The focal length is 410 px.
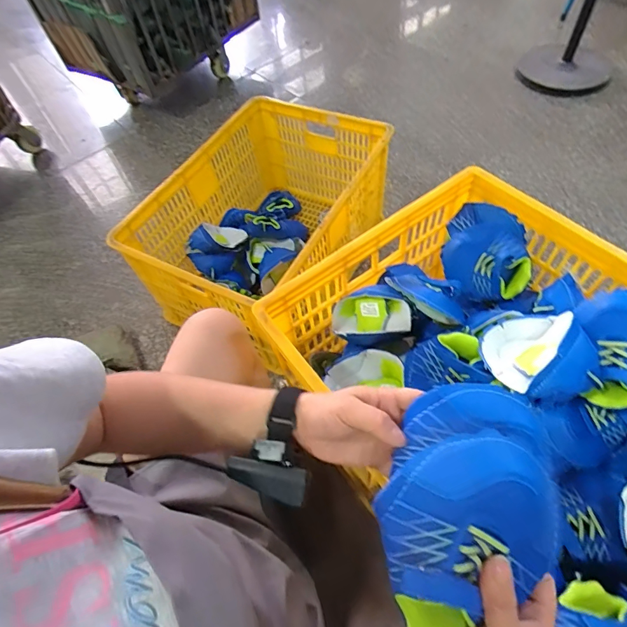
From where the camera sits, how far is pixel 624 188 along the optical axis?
47.38 inches

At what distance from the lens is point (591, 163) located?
1.28 meters

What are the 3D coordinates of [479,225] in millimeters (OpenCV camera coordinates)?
(289, -153, 708)

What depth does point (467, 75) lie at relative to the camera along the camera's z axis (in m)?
1.51

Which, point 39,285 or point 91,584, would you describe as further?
point 39,285

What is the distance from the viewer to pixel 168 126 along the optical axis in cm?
165.3

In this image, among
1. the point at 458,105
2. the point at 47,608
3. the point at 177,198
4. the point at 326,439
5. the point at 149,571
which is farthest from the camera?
the point at 458,105

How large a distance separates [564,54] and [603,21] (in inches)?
18.29

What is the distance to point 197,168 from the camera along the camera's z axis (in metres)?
0.99

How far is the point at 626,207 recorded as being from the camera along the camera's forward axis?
1.17 meters

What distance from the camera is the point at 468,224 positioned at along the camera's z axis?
722 mm

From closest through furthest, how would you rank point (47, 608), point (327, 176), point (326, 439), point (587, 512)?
point (47, 608) → point (326, 439) → point (587, 512) → point (327, 176)

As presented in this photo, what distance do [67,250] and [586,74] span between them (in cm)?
192.2

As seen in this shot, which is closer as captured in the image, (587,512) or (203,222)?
(587,512)

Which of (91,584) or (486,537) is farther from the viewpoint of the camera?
(486,537)

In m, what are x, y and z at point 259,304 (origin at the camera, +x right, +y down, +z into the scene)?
(-0.079, -0.013, 0.590)

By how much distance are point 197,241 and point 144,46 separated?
1022 mm

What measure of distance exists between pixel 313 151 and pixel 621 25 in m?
1.61

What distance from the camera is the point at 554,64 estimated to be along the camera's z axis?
1.51m

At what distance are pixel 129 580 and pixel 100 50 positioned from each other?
2129 millimetres

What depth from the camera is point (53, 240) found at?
1392 millimetres

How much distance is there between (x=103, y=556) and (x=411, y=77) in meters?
1.75

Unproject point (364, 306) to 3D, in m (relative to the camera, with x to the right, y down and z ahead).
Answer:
(0.086, -0.012, 0.681)
